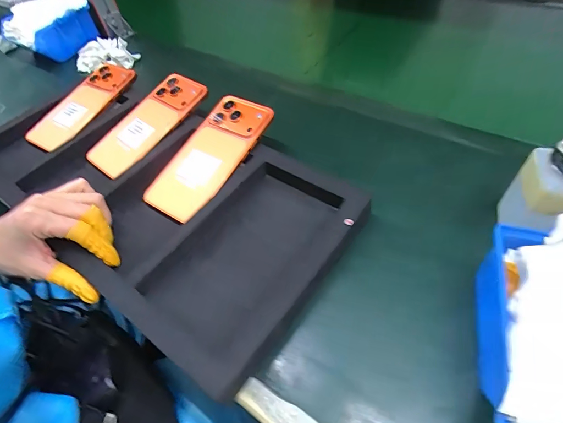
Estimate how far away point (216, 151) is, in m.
0.378
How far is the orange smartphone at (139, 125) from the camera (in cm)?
44.0
